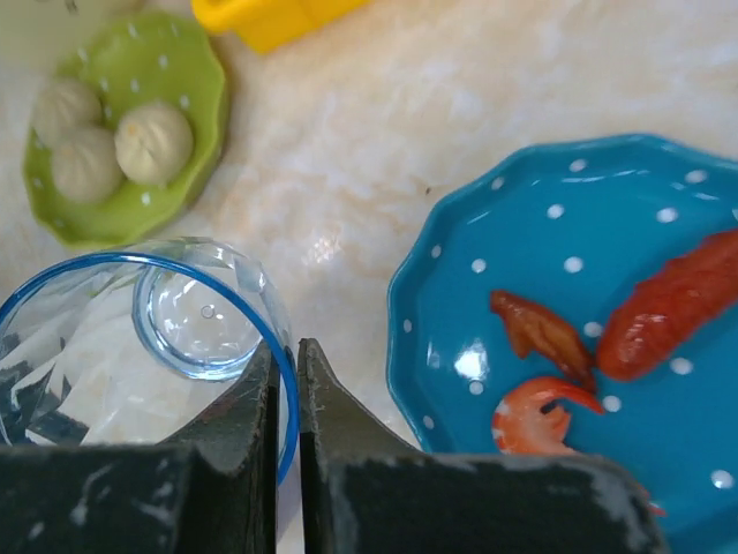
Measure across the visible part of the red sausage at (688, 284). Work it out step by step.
Real size ≈ 2.9 cm
Edge pixels: (671, 259), (712, 318)
Size in the image = √((712 - 671)² + (318 - 259)²) = 72 px
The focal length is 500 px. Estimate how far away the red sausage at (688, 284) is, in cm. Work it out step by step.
Depth = focal length × real size / size in the image = 500 × 2.9 / 72 = 20.1 cm
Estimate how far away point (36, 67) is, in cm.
43.1
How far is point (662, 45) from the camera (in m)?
0.26
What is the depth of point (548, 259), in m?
0.25
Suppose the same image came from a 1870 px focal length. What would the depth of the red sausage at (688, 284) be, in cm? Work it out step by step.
Depth = focal length × real size / size in the image = 1870 × 2.9 / 72 = 75.3 cm
